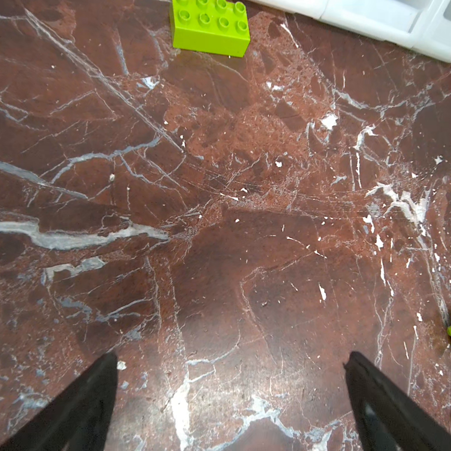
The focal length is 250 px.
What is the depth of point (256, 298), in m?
0.203
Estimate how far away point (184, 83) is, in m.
0.211
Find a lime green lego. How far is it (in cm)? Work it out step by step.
Position in the image: (208, 24)
Edges: (170, 21), (249, 30)
Span in pixels = sqrt((249 - 170)^2 + (30 - 21)^2) = 80 px
Real span: about 6.4 cm
Distance = focal length * real span / span in pixels = 250 * 6.4 / 80 = 20.0 cm
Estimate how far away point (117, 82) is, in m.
0.193
